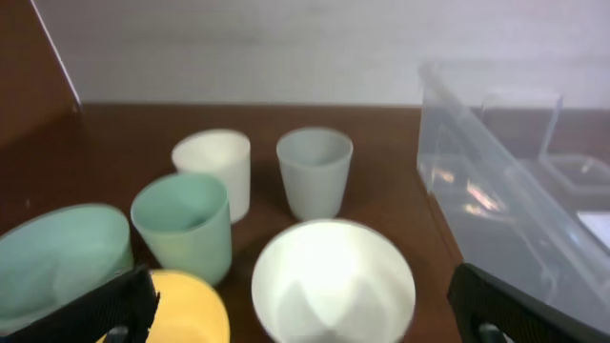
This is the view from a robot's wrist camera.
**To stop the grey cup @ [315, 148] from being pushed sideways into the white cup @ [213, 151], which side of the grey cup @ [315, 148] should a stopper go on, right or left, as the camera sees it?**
left

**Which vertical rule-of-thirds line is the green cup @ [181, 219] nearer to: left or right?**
left

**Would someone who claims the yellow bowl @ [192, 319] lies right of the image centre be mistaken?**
yes

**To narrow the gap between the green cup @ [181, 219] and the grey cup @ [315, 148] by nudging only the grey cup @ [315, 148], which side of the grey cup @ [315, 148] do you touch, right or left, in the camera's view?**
right

